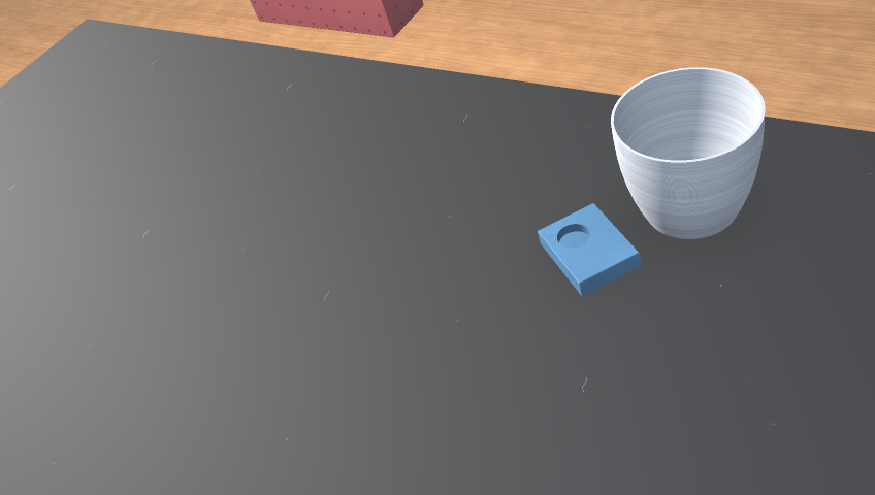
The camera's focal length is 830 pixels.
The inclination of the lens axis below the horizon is 44 deg.
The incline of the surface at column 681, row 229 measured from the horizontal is 72 deg.
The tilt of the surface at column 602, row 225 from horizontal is 0 deg.
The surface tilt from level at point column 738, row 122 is 83 deg.
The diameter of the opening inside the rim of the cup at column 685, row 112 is 4 inches.
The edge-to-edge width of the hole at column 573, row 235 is 1 inch.
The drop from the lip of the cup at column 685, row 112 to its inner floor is 3 inches.
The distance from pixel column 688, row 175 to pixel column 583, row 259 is 4 inches.
